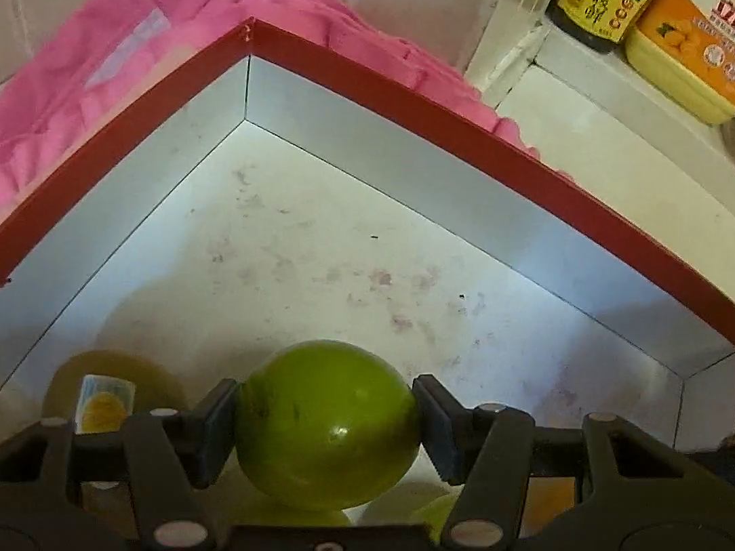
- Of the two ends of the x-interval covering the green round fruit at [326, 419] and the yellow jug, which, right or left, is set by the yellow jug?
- Right
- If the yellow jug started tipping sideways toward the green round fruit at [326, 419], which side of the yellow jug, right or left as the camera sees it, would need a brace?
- Left
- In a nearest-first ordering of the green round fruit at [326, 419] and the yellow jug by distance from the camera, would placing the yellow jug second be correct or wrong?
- Correct
